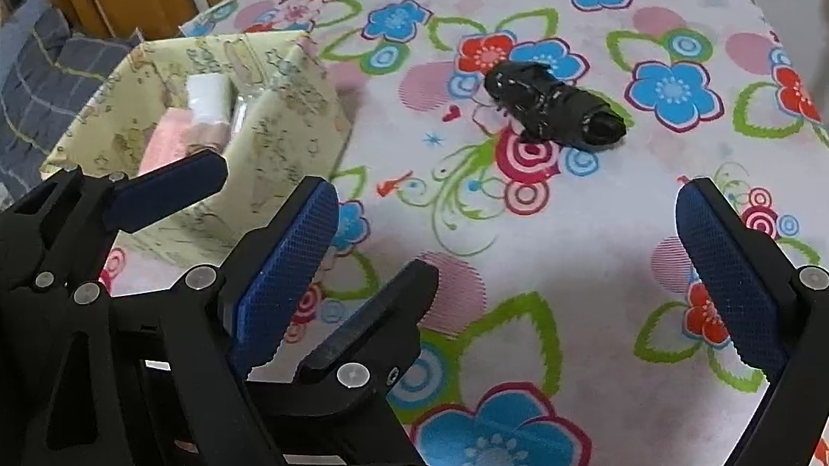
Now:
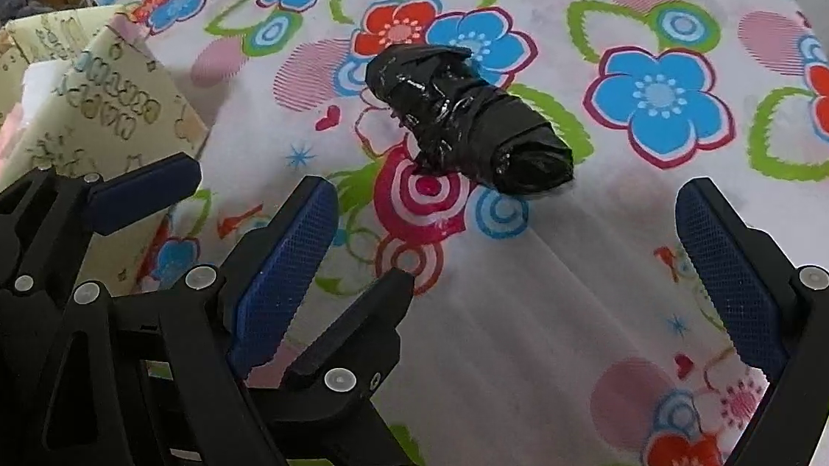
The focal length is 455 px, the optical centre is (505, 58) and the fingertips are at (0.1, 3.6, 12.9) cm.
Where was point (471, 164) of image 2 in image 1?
[561, 133]
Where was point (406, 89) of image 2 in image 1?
[515, 88]
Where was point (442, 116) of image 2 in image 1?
[539, 105]
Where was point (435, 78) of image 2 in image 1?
[534, 80]
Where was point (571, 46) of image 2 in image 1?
[612, 61]
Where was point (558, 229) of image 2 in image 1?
[619, 168]
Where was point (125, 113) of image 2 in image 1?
[309, 108]
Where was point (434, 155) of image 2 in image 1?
[535, 130]
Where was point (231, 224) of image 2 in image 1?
[390, 186]
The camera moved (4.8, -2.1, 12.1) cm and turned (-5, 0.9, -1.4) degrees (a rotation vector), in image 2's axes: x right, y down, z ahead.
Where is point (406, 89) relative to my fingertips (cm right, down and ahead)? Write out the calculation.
Same point in image 1: (515, 88)
Lens distortion: small
With the camera's turn undone = (515, 88) rotated by (5, -0.9, 1.4) degrees = (508, 48)
Shift in x = 508 - 406 = 102 px
Pixels from centre = 508 - 505 = 3 px
Depth = (focal length · move right - pixels from centre · move ahead) / shift = (455 · 4.8 - 3 · 12.1) / 102 = (2184 - 36.3) / 102 = 2147.7 / 102 = 21.1 cm
Right of the camera = (x - centre x) · depth / focal length = (406 - 505) · 21.1 / 455 = -4.6 cm
Down from the camera = (y - centre y) · depth / focal length = (89 - 58) · 21.1 / 455 = 1.4 cm
Offset = (right, down, depth) - fingertips = (-4.6, 1.4, 21.1) - (0.1, 3.6, 12.9) = (-4.7, -2.2, 8.2) cm
Would the fingertips close on that exact spot? no
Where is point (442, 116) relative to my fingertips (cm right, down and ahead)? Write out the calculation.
Same point in image 1: (539, 105)
Lens distortion: small
With the camera's turn undone = (539, 105) rotated by (5, -0.9, 1.4) degrees = (531, 66)
Shift in x = 531 - 442 = 89 px
Pixels from centre = 531 - 505 = 26 px
Depth = (focal length · move right - pixels from centre · move ahead) / shift = (455 · 4.8 - 26 · 12.1) / 89 = (2184 - 314.6) / 89 = 1869.4 / 89 = 21.0 cm
Right of the camera = (x - centre x) · depth / focal length = (442 - 505) · 21.0 / 455 = -2.9 cm
Down from the camera = (y - centre y) · depth / focal length = (116 - 58) · 21.0 / 455 = 2.7 cm
Offset = (right, down, depth) - fingertips = (-2.9, 2.7, 21.0) - (0.1, 3.6, 12.9) = (-3.0, -0.9, 8.1) cm
Would the fingertips close on that exact spot? no
